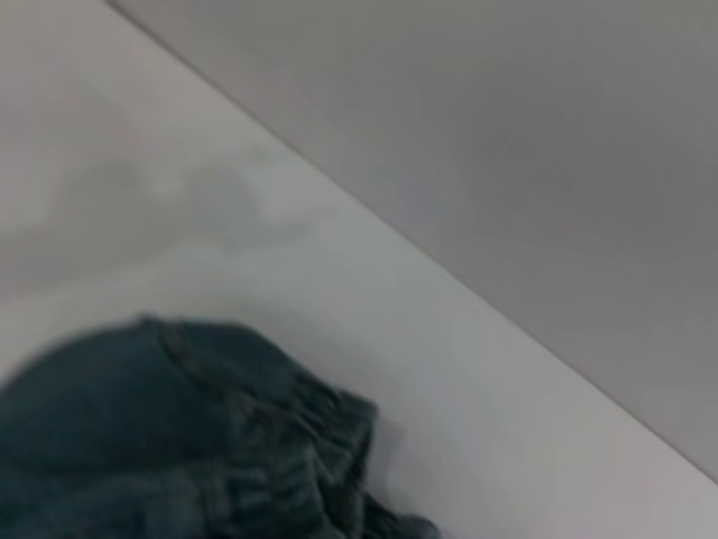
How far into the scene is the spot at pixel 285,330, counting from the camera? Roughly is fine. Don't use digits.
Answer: Four hundred fifteen millimetres.
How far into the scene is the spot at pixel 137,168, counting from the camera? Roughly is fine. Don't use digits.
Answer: Four hundred ninety-six millimetres.
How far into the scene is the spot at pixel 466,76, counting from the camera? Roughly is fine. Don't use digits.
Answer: Three hundred thirty-two millimetres.
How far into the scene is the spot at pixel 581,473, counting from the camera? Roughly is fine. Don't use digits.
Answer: Three hundred seventy millimetres.
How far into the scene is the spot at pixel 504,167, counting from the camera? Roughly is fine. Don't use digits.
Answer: Three hundred forty-nine millimetres.
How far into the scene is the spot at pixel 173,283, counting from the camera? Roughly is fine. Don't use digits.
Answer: Four hundred thirty-three millimetres.
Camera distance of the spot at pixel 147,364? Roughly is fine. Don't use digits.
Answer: Three hundred fifty-two millimetres.
